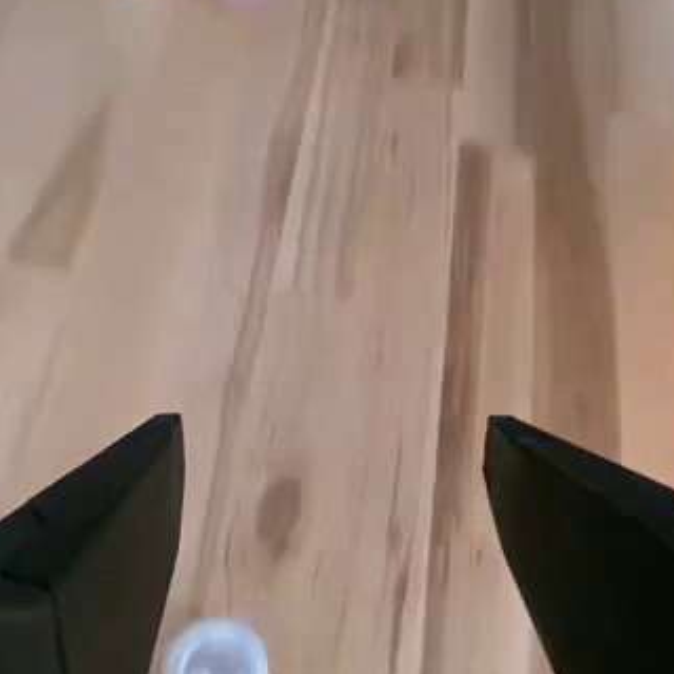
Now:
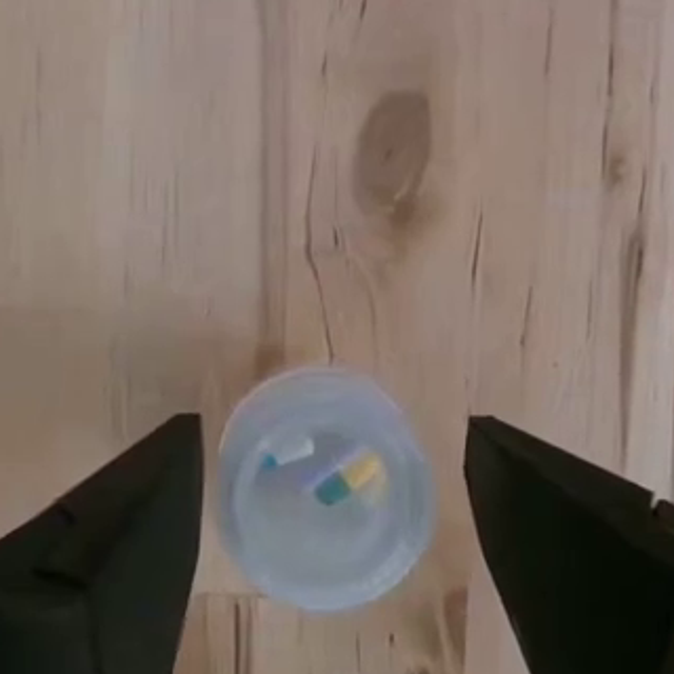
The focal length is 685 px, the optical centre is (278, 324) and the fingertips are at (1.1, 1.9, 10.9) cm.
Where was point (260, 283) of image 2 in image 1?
[196, 568]
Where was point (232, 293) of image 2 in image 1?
[180, 571]
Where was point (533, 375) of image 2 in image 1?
[342, 653]
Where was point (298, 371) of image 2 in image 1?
[209, 620]
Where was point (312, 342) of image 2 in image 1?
[220, 606]
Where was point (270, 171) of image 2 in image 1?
[212, 508]
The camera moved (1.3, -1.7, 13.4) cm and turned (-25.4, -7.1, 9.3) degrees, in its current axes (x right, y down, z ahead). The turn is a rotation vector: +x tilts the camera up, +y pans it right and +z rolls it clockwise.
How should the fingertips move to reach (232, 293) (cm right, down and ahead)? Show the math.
Same point in image 1: (180, 571)
Lens distortion: small
Corrected for the turn = (180, 571) rotated by (25.4, 7.1, -9.3) degrees = (284, 262)
Disparity in x = 284 - 232 = 52 px
Pixels from centre = 284 - 278 = 6 px
Depth = (focal length × move right - pixels from centre × move ahead) / disparity = (685 × 1.3 - 6 × 13.4) / 52 = (890.5 - 80.4) / 52 = 810.1 / 52 = 15.6 cm
Right of the camera = (x - centre x) × depth / focal length = (232 - 278) × 15.6 / 685 = -1.0 cm
Down from the camera = (y - centre y) × depth / focal length = (293 - 324) × 15.6 / 685 = -0.7 cm
Offset = (right, down, depth) - fingertips = (-1.0, -0.7, 15.6) - (1.1, 1.9, 10.9) = (-2.1, -2.6, 4.7) cm
Between the fingers? no
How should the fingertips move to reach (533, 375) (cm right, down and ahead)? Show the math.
Same point in image 1: (342, 653)
Lens distortion: small
Corrected for the turn = (342, 653) rotated by (25.4, 7.1, -9.3) degrees = (445, 311)
Disparity in x = 445 - 533 = -88 px
Pixels from centre = 445 - 278 = 167 px
Depth = (focal length × move right - pixels from centre × move ahead) / disparity = (685 × 1.3 - 167 × 13.4) / (-88) = (890.5 - 2237.8) / (-88) = -1347.3 / (-88) = 15.3 cm
Right of the camera = (x - centre x) × depth / focal length = (533 - 278) × 15.3 / 685 = 5.7 cm
Down from the camera = (y - centre y) × depth / focal length = (375 - 324) × 15.3 / 685 = 1.1 cm
Offset = (right, down, depth) - fingertips = (5.7, 1.1, 15.3) - (1.1, 1.9, 10.9) = (4.6, -0.8, 4.4) cm
Between the fingers? no
